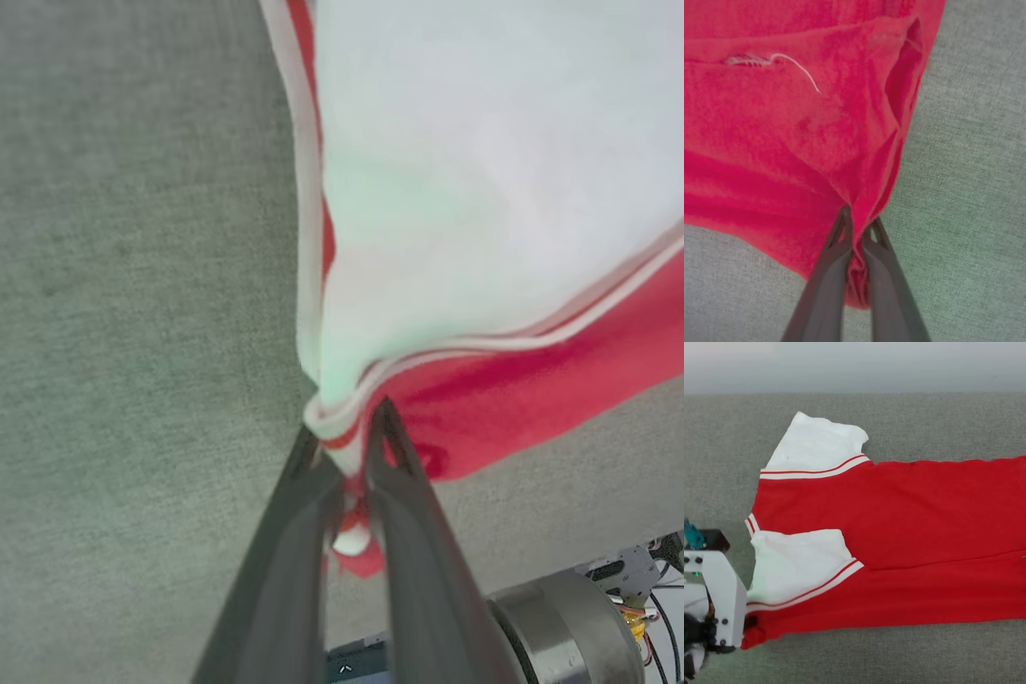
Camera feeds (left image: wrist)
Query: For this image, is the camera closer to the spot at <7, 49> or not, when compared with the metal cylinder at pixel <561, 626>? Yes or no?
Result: Yes
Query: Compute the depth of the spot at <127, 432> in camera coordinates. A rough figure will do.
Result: The depth is 131mm.
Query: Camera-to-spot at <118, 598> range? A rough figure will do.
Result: 153mm from the camera.
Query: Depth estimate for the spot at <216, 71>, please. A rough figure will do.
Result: It's about 101mm away.
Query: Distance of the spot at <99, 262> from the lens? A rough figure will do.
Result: 112mm or so.
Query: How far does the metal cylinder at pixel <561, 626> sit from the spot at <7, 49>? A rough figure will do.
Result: It's about 505mm.
